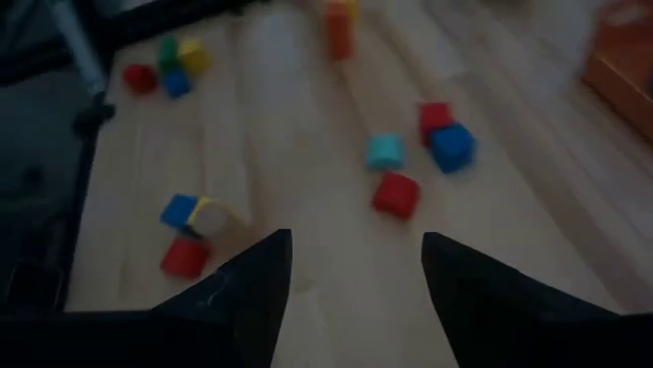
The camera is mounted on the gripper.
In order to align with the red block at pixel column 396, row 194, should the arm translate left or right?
Should be right.
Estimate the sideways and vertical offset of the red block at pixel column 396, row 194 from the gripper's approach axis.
Move the gripper 4.7 centimeters right and 5.3 centimeters down.
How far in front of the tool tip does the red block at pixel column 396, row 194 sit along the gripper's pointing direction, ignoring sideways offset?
Close to 17.2 centimeters.
